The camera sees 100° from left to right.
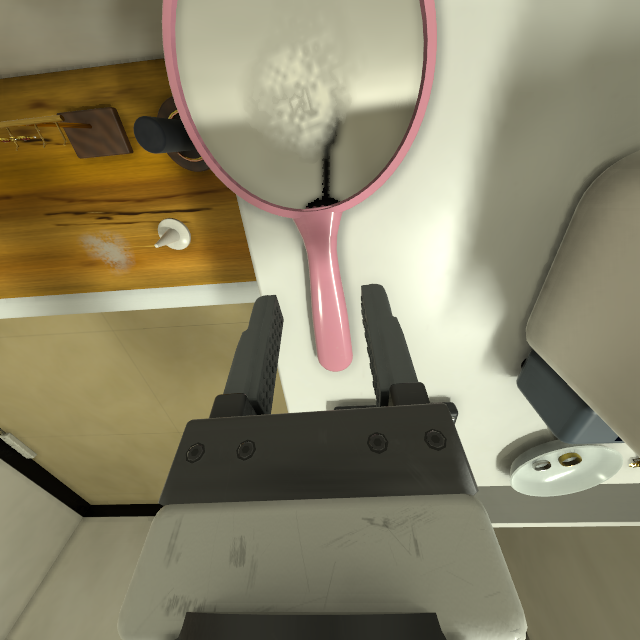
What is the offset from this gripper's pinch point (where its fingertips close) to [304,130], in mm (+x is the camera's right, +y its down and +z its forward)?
(-7, -80, -5)

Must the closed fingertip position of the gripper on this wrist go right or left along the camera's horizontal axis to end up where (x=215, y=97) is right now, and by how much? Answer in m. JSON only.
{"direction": "left", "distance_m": 0.047}

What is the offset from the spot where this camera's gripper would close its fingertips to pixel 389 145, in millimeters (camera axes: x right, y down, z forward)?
(33, -75, -2)

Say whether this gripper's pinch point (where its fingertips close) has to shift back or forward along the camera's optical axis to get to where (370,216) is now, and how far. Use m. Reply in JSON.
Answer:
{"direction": "forward", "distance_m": 0.026}

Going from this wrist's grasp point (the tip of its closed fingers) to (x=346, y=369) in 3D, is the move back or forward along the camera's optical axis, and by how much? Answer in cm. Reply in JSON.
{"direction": "forward", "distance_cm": 9.6}

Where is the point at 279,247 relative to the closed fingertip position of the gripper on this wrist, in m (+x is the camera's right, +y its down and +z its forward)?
(-0.025, -0.037, 0.037)

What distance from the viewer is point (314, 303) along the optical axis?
7.02 inches

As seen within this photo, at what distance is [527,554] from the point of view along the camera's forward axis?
4.874 ft

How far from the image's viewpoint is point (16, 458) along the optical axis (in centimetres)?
178.9

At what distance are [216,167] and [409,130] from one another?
3.69 inches

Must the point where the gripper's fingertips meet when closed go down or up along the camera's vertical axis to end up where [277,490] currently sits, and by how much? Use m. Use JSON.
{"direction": "down", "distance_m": 0.045}

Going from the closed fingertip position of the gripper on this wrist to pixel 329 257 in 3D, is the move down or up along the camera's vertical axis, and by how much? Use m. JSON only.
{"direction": "up", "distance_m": 0.029}

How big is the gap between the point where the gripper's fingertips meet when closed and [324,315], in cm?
5.2

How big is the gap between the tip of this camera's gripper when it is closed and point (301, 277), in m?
0.054

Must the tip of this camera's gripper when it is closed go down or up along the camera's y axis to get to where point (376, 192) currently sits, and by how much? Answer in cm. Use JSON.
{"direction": "up", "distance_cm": 6.2}

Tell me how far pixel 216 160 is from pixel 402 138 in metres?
0.091

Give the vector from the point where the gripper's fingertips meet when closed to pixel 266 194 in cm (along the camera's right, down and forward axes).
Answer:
(-2.8, -5.8, 1.1)

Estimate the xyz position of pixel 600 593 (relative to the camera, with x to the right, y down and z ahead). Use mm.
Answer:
(1111, 1084, 1061)

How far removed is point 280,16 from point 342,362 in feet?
0.608

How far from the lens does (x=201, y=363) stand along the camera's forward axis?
4.355 feet
